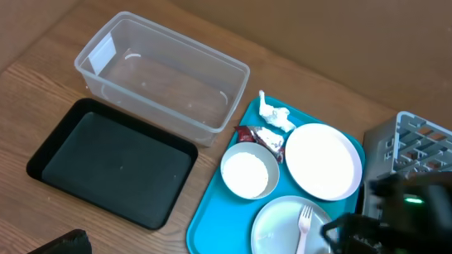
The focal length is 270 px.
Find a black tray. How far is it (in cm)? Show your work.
Position in the image: (108, 158)
Edges: (51, 133), (180, 190)
Apparent size = sqrt((180 - 51)**2 + (190 - 133)**2) = 141 px
Physical size ~ 27.4 cm
Distance = focal length * physical size / apparent size = 270 * 27.4 / 141 = 52.5 cm
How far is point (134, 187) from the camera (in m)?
0.525
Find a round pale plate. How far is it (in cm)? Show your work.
Position in the image: (323, 161)
Edges: (293, 131), (353, 191)
Apparent size = sqrt((353 - 293)**2 + (191 - 131)**2) = 85 px
Physical size ~ 18.5 cm
Distance = focal length * physical size / apparent size = 270 * 18.5 / 85 = 58.8 cm
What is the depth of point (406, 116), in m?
0.598
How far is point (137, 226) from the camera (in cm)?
49.9
